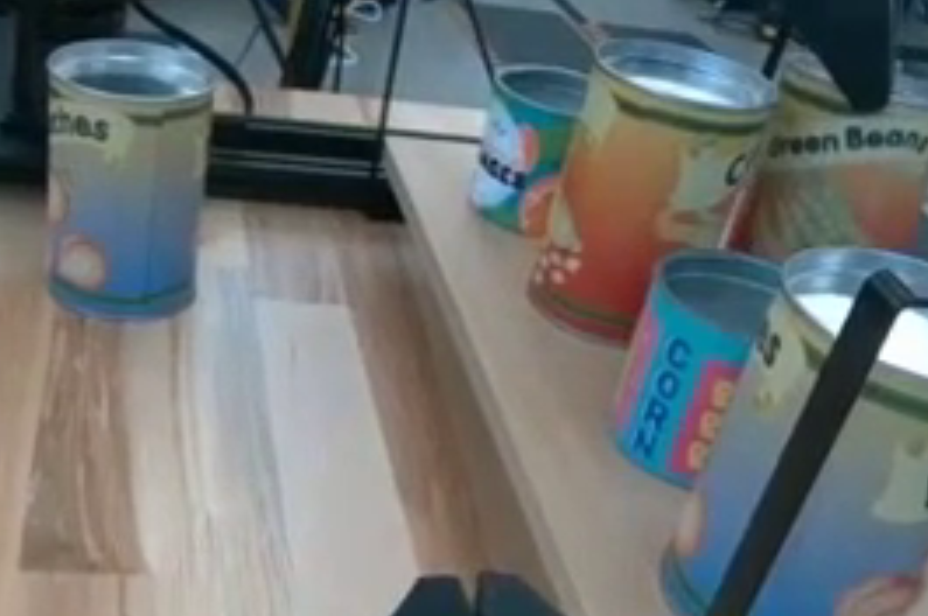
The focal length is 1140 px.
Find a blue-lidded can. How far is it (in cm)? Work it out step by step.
Position in the image: (716, 288)
Edge pixels: (641, 463), (728, 252)
Span in pixels = sqrt((728 - 641)**2 + (463 - 252)**2) = 228 px
Physical span ~ 7.9 cm
Distance from the camera = focal length * physical span / span in pixels = 1140 * 7.9 / 228 = 39.5 cm
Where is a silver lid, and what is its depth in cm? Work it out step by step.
Position in the image: (684, 75)
Edge pixels: (596, 51), (776, 96)
Span in pixels = sqrt((776 - 596)**2 + (96 - 51)**2) = 186 px
Physical span ~ 6.7 cm
Distance from the camera = focal length * physical span / span in pixels = 1140 * 6.7 / 186 = 41.1 cm
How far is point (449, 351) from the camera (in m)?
0.513
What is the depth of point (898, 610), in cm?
29.3
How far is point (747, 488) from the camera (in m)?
0.295
